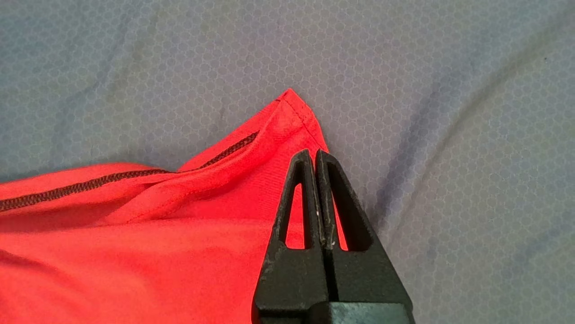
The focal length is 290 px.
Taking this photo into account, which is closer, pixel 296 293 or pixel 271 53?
pixel 296 293

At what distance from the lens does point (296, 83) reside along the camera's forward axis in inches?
8.86

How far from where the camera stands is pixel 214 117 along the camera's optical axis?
222 millimetres

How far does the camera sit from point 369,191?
214 millimetres

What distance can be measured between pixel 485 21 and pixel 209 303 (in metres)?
0.29

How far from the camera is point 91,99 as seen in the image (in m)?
0.22

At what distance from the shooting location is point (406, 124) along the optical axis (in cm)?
22.0

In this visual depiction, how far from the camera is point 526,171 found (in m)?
0.22

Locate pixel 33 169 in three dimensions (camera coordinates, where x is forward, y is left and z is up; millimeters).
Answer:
(214, 192, -5)

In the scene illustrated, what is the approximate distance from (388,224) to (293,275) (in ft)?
0.46

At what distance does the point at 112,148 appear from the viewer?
217 mm

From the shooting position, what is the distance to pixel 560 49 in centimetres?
22.9

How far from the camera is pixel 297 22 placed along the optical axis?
0.751 feet

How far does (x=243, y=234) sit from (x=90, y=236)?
0.10 m

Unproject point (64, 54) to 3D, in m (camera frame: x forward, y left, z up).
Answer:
(0.221, 0.174, 0.084)

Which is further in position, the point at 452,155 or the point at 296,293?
the point at 452,155

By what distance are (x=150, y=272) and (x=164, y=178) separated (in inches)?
2.38

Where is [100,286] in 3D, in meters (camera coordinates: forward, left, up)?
(0.174, 0.115, -0.075)

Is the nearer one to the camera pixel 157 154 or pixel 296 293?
pixel 296 293

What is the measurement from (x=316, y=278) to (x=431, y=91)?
0.650 ft

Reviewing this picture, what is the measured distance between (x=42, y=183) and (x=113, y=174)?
4.0 centimetres
